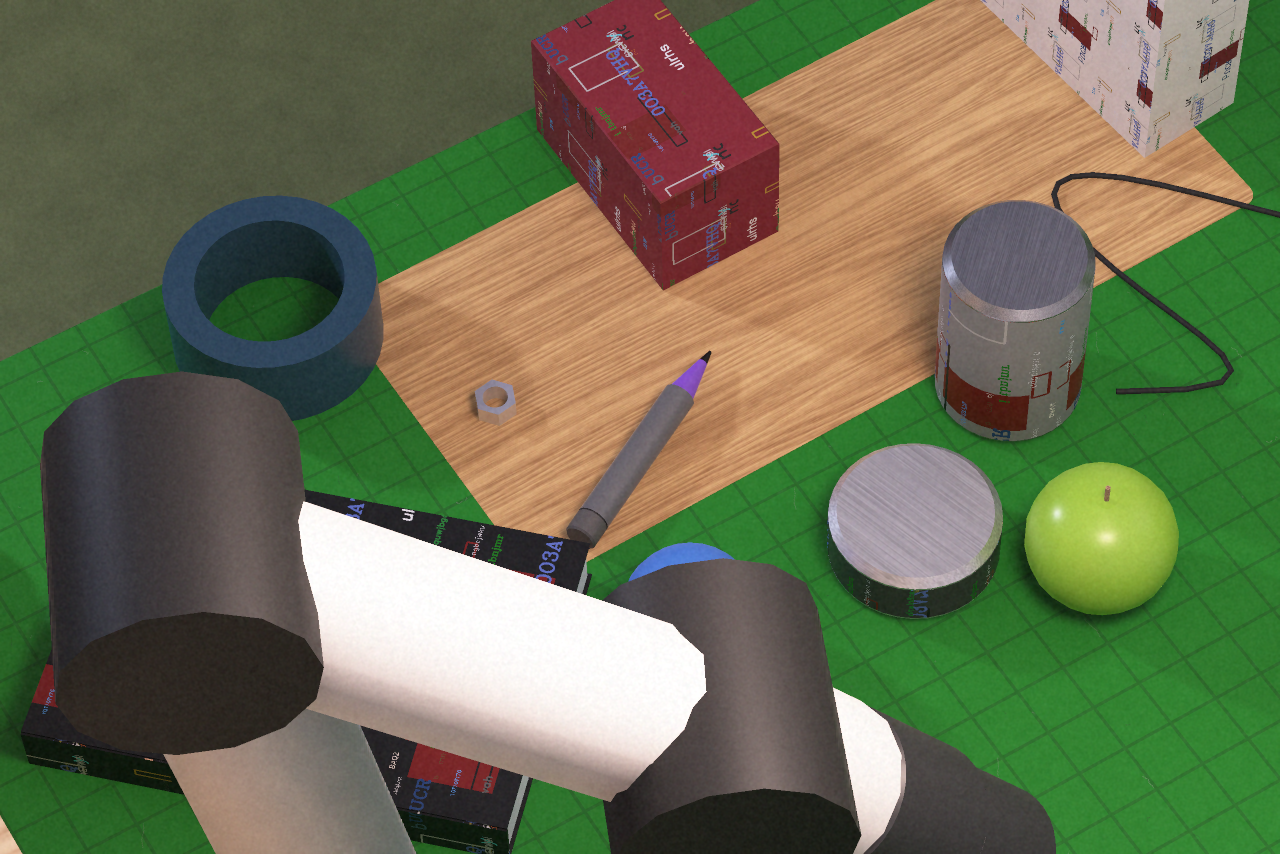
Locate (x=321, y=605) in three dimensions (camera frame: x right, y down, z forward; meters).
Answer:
(-0.106, 0.059, 1.337)

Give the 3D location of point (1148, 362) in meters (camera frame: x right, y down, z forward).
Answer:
(0.258, -0.033, 2.048)

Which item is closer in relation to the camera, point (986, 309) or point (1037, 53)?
point (986, 309)

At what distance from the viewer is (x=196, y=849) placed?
6.236ft

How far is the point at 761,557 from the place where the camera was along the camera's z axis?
1986 millimetres

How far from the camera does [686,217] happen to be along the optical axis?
2.041 m

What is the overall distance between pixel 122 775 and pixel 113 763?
1.1 cm

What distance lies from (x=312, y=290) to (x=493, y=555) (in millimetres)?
210

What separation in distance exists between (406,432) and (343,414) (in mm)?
34

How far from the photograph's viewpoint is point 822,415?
2034 mm

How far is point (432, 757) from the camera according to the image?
6.211 ft

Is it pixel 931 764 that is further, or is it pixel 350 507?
pixel 350 507

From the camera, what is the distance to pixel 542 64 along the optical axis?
6.833 ft

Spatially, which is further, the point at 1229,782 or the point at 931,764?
the point at 1229,782

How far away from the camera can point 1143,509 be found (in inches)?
75.58

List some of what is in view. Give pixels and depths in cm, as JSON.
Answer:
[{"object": "box", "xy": [656, 137], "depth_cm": 204.3}]

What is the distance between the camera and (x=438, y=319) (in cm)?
207.3
